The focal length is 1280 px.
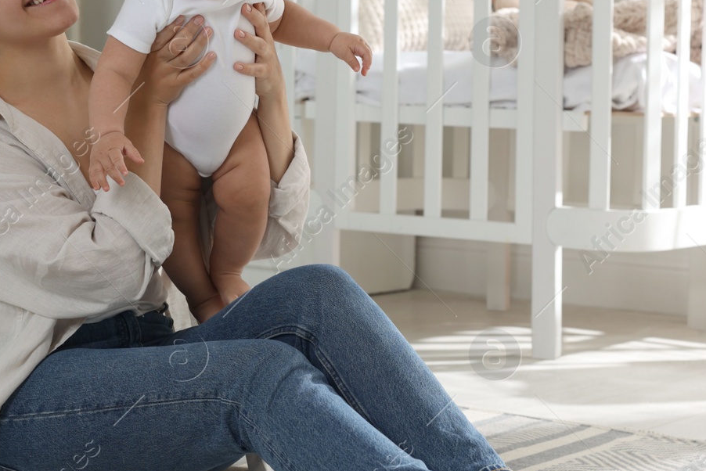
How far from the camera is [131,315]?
4.59 feet

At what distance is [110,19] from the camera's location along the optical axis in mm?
3955

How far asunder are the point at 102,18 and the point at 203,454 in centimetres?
296

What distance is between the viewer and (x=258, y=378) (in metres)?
1.16

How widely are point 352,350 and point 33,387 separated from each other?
33 cm

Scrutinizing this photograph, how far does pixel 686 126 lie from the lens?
2475 millimetres

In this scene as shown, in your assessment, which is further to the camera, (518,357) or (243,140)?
(518,357)

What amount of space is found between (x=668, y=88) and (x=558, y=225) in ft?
1.14

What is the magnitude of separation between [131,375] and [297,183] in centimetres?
38

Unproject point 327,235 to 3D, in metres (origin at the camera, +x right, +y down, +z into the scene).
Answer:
(-0.06, 0.00, 2.82)

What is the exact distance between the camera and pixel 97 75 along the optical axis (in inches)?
53.3

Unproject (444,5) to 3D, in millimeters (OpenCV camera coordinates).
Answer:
(213, -532, 2946)

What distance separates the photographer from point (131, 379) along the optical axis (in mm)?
1224

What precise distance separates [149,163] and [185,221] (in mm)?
149

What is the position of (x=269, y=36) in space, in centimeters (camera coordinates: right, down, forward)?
(-10, -23, 146)

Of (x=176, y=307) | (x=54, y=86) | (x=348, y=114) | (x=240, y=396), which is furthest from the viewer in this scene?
(x=348, y=114)

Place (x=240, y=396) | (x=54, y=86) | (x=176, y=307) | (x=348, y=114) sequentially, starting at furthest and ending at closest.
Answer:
(x=348, y=114) → (x=176, y=307) → (x=54, y=86) → (x=240, y=396)

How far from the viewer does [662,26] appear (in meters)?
2.36

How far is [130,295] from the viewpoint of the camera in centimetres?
131

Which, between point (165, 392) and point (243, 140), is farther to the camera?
point (243, 140)

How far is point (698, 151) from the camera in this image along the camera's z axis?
8.51 feet

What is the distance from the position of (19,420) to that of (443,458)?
0.44 metres
